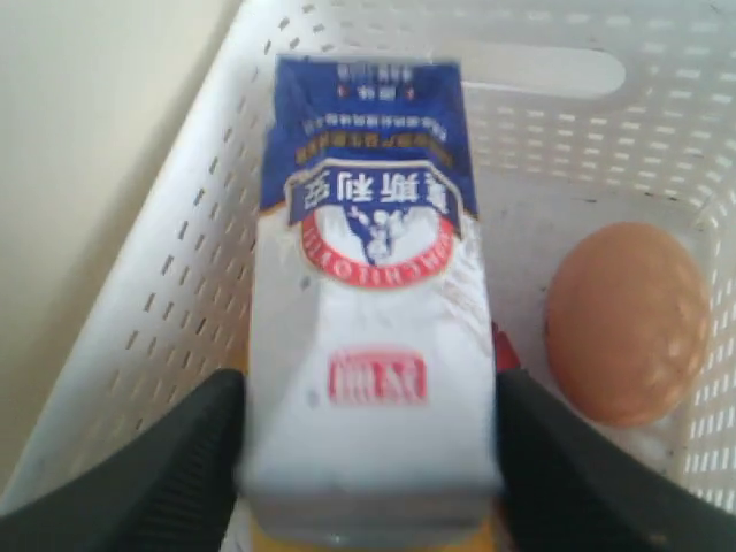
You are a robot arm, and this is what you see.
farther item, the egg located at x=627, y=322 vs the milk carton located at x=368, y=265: The egg.
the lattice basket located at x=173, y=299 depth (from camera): 14.9 centimetres.
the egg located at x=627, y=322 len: 5.7 centimetres.
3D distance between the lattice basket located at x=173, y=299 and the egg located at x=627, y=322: 11.8 centimetres.
